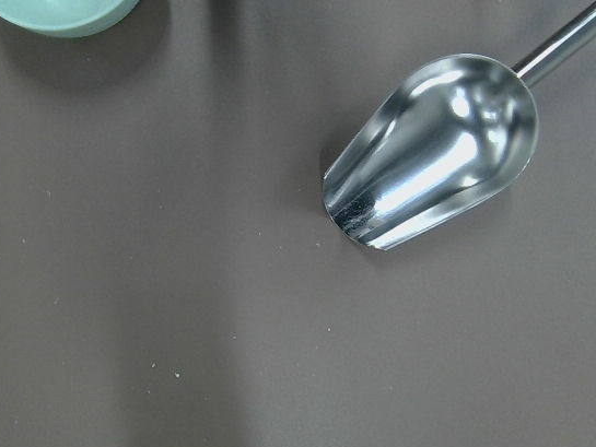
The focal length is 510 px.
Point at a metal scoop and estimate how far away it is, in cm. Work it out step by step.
Location: (451, 138)
Endpoints: (436, 60), (504, 187)
Apparent span = √((504 - 436)² + (187 - 60)²) = 144 px
True span ≈ 9.6 cm
Depth = focal length · true span / apparent span = 510 · 9.6 / 144 = 34.0 cm
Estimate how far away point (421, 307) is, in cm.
37.4
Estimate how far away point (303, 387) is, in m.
0.377
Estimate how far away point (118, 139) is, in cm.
38.7
